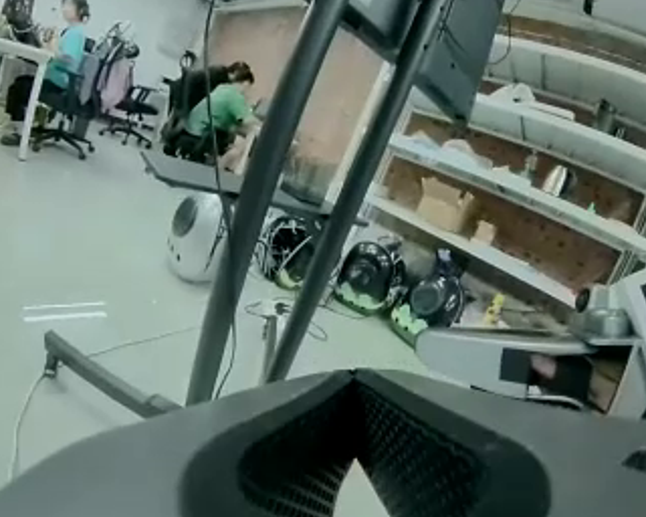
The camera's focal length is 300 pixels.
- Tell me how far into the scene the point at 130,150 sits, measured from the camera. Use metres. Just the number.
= 3.18
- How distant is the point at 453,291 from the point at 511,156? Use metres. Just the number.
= 1.28
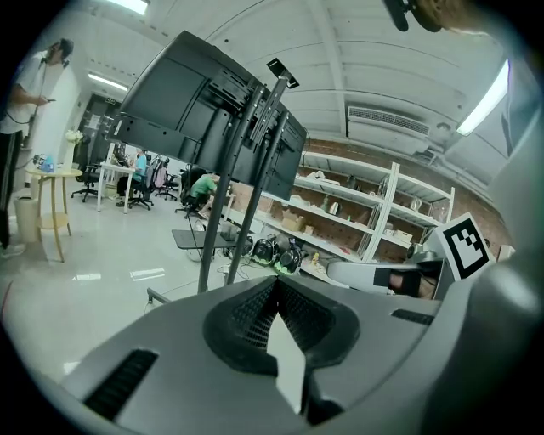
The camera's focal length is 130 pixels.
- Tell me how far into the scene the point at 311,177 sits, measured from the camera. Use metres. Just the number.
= 1.95
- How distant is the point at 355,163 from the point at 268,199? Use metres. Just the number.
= 1.88
